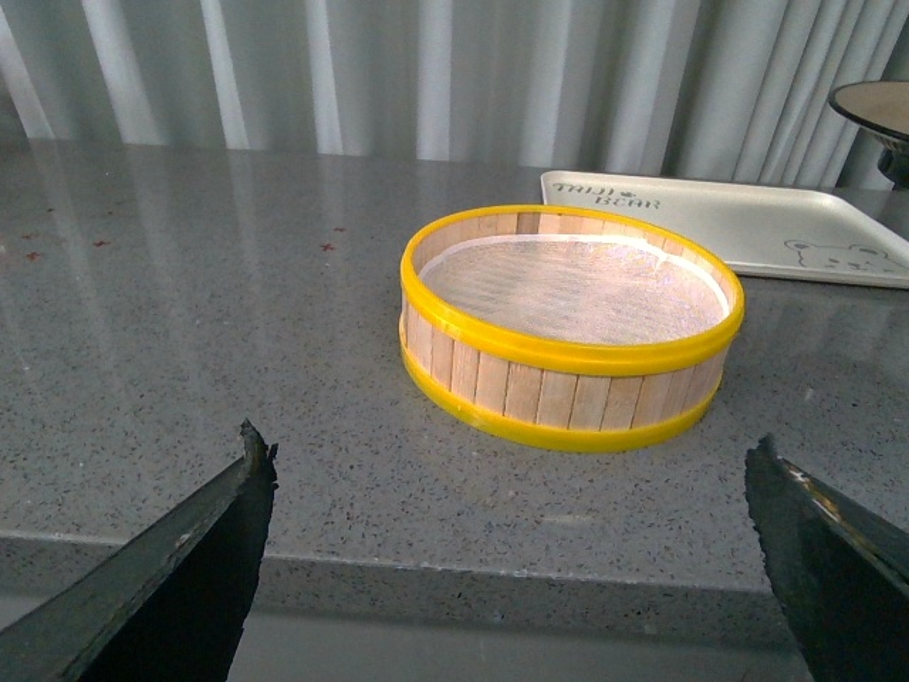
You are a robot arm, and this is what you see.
I need to know whether the basket @ [563, 387] is less than 8 cm from the hand's fingertips. (yes/no)
=> no
